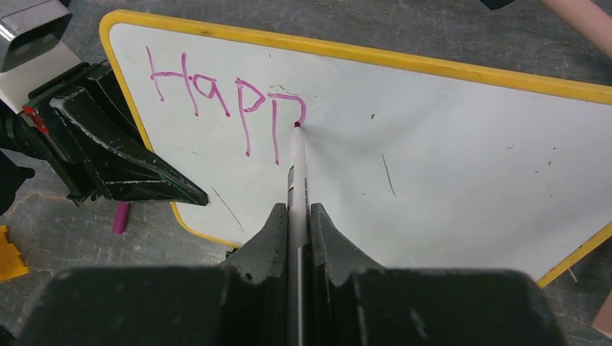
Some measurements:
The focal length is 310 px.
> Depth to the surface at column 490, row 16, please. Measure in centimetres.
It's 31.7 centimetres away.
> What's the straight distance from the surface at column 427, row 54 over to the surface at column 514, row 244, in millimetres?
Approximately 212 millimetres.
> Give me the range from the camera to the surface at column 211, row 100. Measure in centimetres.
18.8 centimetres, roughly.
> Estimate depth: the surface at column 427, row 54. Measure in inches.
It's 12.7 inches away.
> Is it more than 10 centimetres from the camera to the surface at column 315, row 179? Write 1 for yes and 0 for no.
1
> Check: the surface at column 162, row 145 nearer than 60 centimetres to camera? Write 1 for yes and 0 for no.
1
